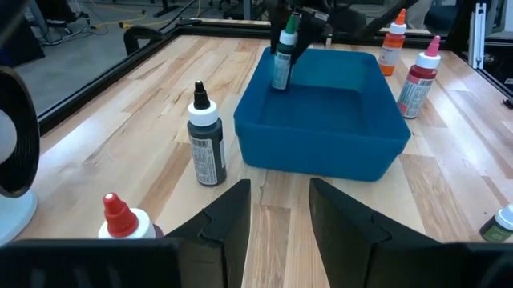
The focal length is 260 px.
Compared with the red-tipped bottle @ (129, 225), which side edge of the frame is the pink-capped bottle @ (422, 72) farther from, right or left?
left

If you ran np.fliplr on the photo, which side would the red-tipped bottle @ (129, 225) appear on, left or right?
right

If you spun the picture half a turn, which of the red-tipped bottle @ (129, 225) or the pink-capped bottle @ (422, 72) would sit lower in the frame?
the pink-capped bottle

Printing this photo line by line beginning at the top, would the pink-capped bottle @ (422, 72) start printing earlier than the dark bottle @ (205, 123)?
yes

Would panning the wrist camera slightly left bring the pink-capped bottle @ (422, 72) nearer the image centre?
no

